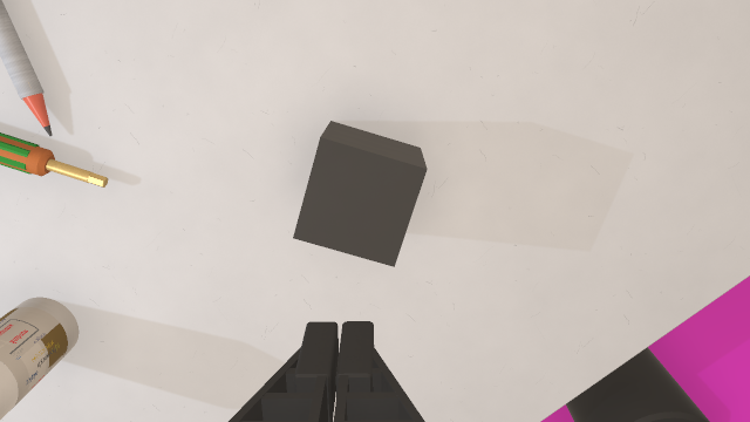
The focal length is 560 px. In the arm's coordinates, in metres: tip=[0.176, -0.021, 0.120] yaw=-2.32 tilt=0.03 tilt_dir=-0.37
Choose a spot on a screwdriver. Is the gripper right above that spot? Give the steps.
Screwdriver: at (40, 161)
Going straight down, the gripper lands at: (366, 168)
Error right in the image ≈ -0.207 m
Error up in the image ≈ -0.004 m
Image right, in the arm's axes = (cos(yaw), sin(yaw)) = (cos(-2.32), sin(-2.32)) = (-0.681, -0.732)
Image up, in the arm's axes = (-sin(yaw), cos(yaw)) = (0.732, -0.681)
Move = error right · image right + error up · image up = -0.207 · (-0.681, -0.732) + (-0.004) · (0.732, -0.681) = (0.138, 0.154) m
Target = tip + move = (0.176, -0.021) + (0.138, 0.154) = (0.314, 0.133) m
Length of the move = √(0.138² + 0.154²) = 0.207 m
Lined up (within 0.02 m)? 0.207 ≥ 0.02, so no
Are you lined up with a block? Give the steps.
Block: at (361, 194)
Going straight down, the gripper lands at: (366, 168)
Error right in the image ≈ -0.003 m
Error up in the image ≈ -0.014 m
Image right, in the arm's axes = (cos(yaw), sin(yaw)) = (cos(-2.32), sin(-2.32)) = (-0.681, -0.732)
Image up, in the arm's axes = (-sin(yaw), cos(yaw)) = (0.732, -0.681)
Move = error right · image right + error up · image up = -0.003 · (-0.681, -0.732) + (-0.014) · (0.732, -0.681) = (-0.008, 0.012) m
Target = tip + move = (0.176, -0.021) + (-0.008, 0.012) = (0.168, -0.009) m
Length of the move = √((-0.008)² + 0.012²) = 0.014 m
Lined up (within 0.02 m)? 0.014 < 0.02, so yes
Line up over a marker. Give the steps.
Marker: at (21, 69)
Going straight down, the gripper lands at: (366, 168)
Error right in the image ≈ -0.210 m
Error up in the image ≈ 0.051 m
Image right, in the arm's axes = (cos(yaw), sin(yaw)) = (cos(-2.32), sin(-2.32)) = (-0.681, -0.732)
Image up, in the arm's axes = (-sin(yaw), cos(yaw)) = (0.732, -0.681)
Move = error right · image right + error up · image up = -0.210 · (-0.681, -0.732) + 0.051 · (0.732, -0.681) = (0.180, 0.119) m
Target = tip + move = (0.176, -0.021) + (0.180, 0.119) = (0.356, 0.098) m
Length of the move = √(0.180² + 0.119²) = 0.216 m
Lined up already (within 0.02 m)? 0.216 ≥ 0.02, so no
